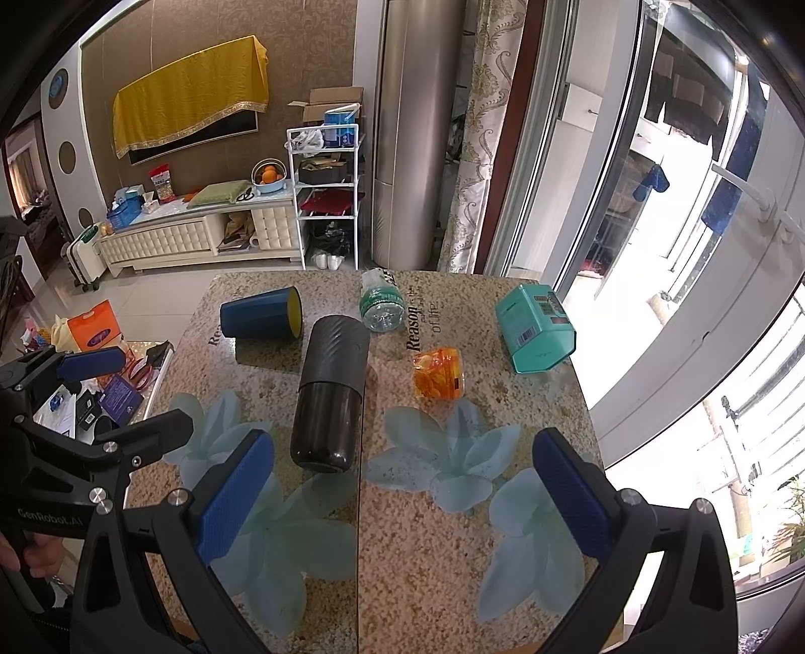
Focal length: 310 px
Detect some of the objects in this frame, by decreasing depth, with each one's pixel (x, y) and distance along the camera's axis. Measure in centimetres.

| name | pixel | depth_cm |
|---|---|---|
| cardboard box | [321, 100] | 121.2 |
| clear plastic bottle | [382, 309] | 42.5 |
| dark blue cup | [277, 314] | 39.2 |
| teal box | [538, 334] | 36.4 |
| orange snack package | [438, 373] | 35.6 |
| black tumbler | [326, 430] | 29.5 |

